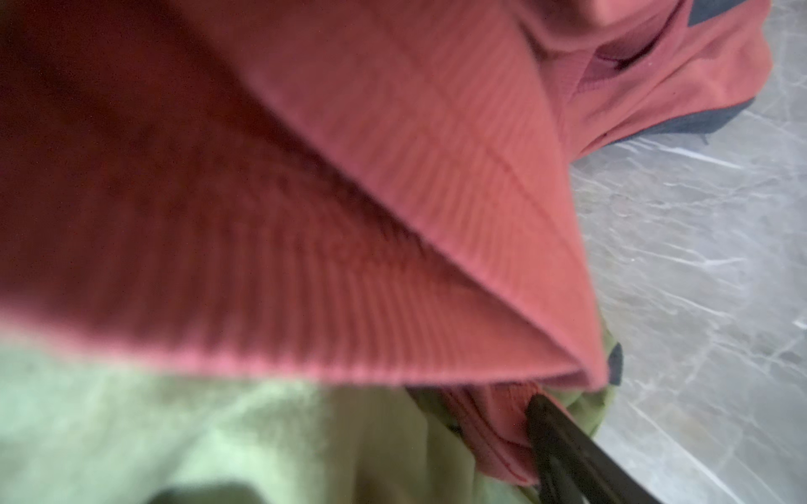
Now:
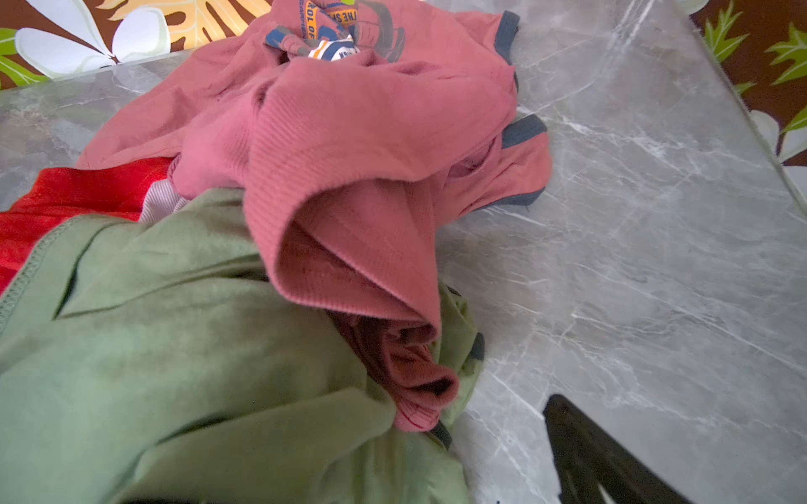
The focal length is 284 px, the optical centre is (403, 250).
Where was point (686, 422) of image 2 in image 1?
out of view
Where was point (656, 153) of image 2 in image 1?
out of view
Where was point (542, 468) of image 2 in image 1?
out of view
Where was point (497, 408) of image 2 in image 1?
[639, 457]
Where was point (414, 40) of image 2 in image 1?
out of view
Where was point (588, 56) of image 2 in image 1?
out of view
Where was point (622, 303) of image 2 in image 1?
out of view
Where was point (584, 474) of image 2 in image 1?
on the gripper
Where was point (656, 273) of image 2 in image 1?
out of view
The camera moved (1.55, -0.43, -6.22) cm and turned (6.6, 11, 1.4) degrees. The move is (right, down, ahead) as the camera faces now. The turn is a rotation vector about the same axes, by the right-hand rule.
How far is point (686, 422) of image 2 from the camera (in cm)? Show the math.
Same point in image 1: out of view, so can't triangulate
Estimated depth ≈ 17.2 cm
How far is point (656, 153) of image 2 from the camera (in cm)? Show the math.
Same point in image 1: out of view, so can't triangulate
Estimated depth ≈ 23.2 cm
